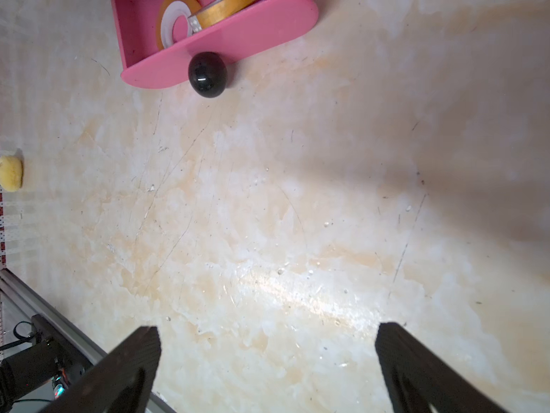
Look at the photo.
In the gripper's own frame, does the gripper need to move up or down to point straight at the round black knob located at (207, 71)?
Up.

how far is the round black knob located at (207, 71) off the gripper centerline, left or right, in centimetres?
Left 4.4 centimetres.

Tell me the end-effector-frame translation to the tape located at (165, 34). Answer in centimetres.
Left 9.4 centimetres, up 12.5 centimetres and forward 20.0 centimetres.

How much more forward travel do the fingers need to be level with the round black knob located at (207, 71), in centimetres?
14.1 centimetres.

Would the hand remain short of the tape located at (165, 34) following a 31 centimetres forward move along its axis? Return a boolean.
False

